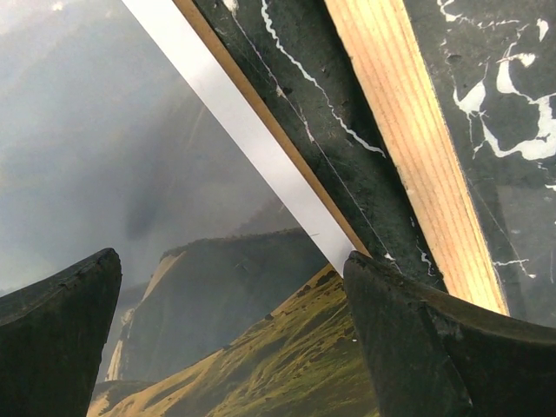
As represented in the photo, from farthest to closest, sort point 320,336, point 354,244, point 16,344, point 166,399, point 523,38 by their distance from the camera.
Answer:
point 166,399, point 320,336, point 354,244, point 523,38, point 16,344

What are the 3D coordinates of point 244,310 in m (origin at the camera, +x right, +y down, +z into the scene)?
(-0.016, 0.046, 0.170)

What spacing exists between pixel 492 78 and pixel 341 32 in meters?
0.050

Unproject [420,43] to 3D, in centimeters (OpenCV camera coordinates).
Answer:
(4.2, -5.0, 11.8)

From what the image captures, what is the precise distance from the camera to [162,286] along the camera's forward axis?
16.3 centimetres

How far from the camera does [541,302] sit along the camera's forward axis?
0.172 metres

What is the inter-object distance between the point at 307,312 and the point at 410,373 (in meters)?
0.075

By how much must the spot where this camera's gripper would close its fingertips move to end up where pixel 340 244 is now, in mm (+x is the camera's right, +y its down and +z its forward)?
(43, -5, 2)

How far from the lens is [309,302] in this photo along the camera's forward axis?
167 mm

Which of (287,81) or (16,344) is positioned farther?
(287,81)

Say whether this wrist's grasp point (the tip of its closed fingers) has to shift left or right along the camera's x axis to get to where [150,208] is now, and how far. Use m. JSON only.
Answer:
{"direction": "left", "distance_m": 0.031}

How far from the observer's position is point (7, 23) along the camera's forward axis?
0.353ft

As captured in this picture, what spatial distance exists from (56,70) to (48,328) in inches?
3.22

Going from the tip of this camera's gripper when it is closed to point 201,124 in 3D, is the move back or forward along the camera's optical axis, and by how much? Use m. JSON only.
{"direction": "back", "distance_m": 0.023}

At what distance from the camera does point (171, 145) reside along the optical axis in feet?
0.423

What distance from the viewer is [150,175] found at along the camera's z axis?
135 millimetres

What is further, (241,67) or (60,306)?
(241,67)

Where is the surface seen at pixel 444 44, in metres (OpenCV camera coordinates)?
(0.050, -0.049, 0.119)

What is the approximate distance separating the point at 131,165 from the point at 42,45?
0.047m

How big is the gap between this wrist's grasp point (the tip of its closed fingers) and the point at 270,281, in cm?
2.4

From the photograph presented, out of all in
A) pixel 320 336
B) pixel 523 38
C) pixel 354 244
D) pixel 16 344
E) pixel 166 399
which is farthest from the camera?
pixel 166 399

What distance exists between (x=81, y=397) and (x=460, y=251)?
0.142 metres

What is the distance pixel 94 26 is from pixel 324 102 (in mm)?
76

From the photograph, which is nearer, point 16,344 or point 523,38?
point 16,344

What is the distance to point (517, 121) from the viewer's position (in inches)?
5.17

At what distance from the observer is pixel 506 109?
129mm

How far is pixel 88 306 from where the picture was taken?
11.2 cm
